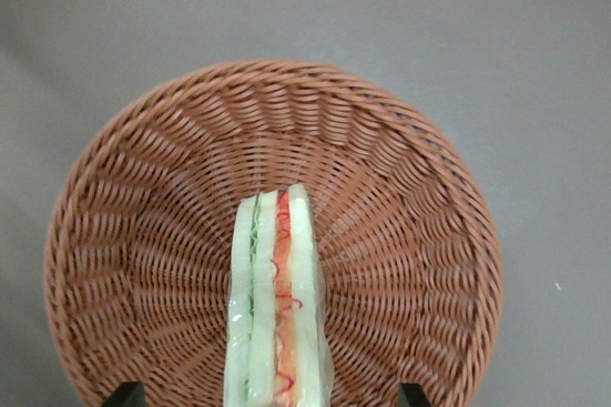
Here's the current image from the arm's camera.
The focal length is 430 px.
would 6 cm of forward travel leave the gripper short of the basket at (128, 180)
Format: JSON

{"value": true}

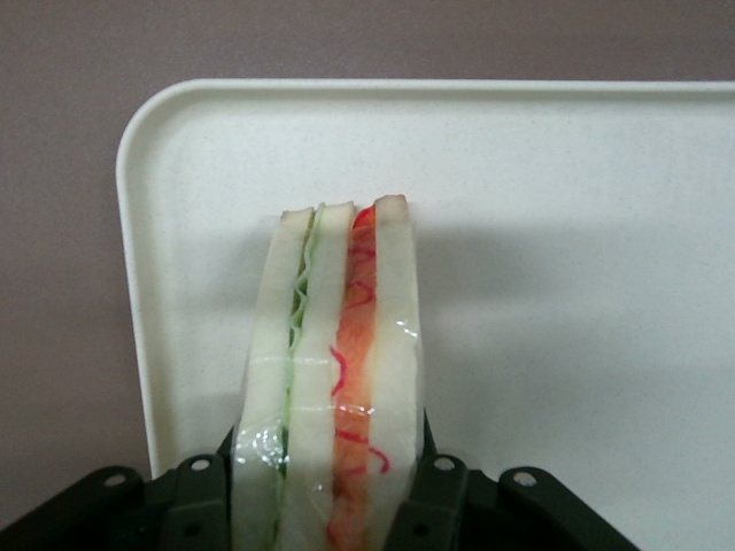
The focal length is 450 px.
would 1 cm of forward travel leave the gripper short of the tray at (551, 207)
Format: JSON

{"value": true}

